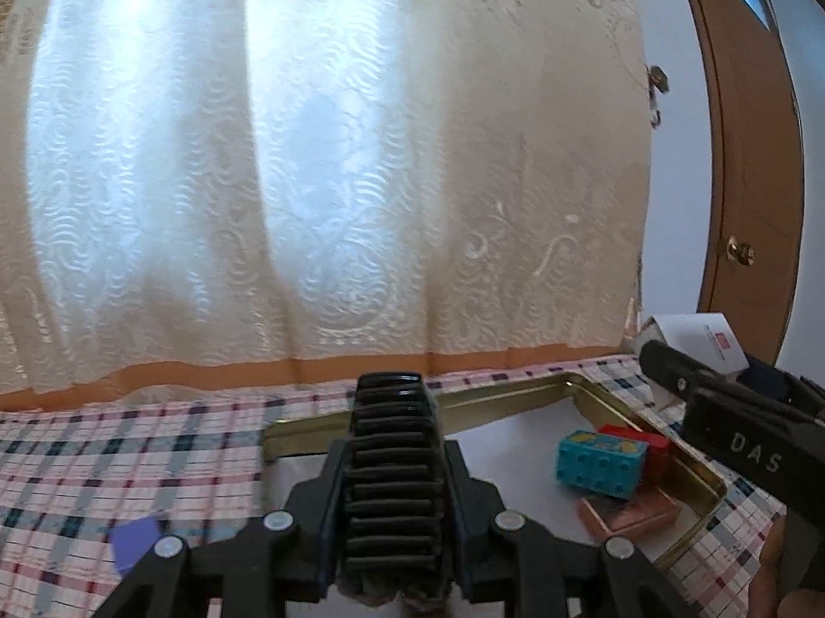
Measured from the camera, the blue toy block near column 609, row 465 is 21.2 cm away.
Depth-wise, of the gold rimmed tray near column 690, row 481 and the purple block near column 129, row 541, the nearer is the purple block.
